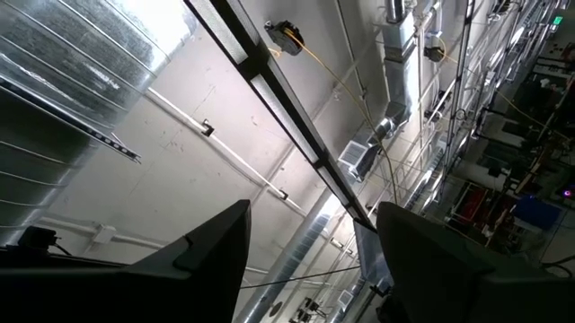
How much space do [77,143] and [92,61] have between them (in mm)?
399

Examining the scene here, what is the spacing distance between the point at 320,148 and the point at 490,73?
4665 millimetres

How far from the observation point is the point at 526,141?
4.717 metres

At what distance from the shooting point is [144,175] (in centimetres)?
234.4

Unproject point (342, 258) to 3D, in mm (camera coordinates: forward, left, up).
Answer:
(5165, -963, -1690)

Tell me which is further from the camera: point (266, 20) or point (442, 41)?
point (442, 41)

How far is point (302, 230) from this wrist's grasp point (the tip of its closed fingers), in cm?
387.0

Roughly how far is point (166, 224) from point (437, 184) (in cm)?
480.6

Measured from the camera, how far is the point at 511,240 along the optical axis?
4.927 metres

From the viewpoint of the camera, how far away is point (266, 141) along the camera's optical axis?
3.170 metres

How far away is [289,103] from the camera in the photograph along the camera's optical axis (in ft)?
6.213

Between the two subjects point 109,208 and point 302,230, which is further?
point 302,230

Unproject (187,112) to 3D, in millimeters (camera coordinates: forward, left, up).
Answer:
(2391, 822, 412)

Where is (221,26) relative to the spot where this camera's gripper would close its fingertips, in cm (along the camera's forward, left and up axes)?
(122.6, 31.5, 64.3)

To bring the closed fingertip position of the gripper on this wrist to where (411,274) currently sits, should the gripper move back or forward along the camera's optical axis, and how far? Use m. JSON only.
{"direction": "back", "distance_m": 0.026}

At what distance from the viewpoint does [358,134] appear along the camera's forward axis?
434.4cm

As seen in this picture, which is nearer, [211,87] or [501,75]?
[211,87]

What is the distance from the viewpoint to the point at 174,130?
2.378m

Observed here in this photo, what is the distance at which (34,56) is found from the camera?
3.567 ft

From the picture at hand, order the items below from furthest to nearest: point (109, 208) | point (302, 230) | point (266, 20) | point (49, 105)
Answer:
point (302, 230), point (266, 20), point (109, 208), point (49, 105)

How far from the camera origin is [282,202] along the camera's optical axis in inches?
149.36

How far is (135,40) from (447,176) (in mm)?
5632

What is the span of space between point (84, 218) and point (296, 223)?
2.675m

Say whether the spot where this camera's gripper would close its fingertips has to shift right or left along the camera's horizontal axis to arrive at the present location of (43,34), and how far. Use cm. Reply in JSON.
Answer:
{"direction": "left", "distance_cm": 91.4}

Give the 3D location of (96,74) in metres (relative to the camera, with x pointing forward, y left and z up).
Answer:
(1.298, 0.853, 0.393)

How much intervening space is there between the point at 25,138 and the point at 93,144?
0.947ft

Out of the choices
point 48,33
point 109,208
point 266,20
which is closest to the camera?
point 48,33
